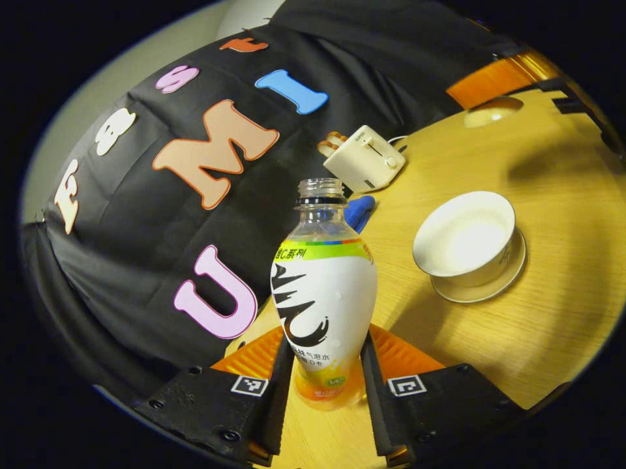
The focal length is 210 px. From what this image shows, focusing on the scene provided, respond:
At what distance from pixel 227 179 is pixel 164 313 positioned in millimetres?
567

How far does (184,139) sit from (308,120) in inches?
17.06

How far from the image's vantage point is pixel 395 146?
0.708m

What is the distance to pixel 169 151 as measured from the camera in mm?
504

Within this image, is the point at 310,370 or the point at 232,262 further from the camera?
the point at 232,262

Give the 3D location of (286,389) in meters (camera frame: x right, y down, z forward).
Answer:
(-0.016, 0.090, 0.078)

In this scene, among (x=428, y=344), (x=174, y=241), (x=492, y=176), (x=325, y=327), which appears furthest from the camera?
(x=174, y=241)

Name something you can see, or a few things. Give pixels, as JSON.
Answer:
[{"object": "water bottle", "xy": [324, 293]}, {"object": "open white teacup", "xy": [465, 238]}]

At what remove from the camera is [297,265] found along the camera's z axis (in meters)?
0.091

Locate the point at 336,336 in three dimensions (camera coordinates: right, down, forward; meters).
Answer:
(0.010, 0.055, 0.088)

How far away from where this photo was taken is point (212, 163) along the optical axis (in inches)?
21.77

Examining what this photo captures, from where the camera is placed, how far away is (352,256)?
9.2cm

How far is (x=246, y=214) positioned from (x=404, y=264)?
0.502 metres

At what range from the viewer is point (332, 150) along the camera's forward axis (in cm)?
50.5

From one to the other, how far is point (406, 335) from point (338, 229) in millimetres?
148

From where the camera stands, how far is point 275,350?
0.318 ft

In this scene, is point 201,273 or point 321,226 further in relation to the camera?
point 201,273

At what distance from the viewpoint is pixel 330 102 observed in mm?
640
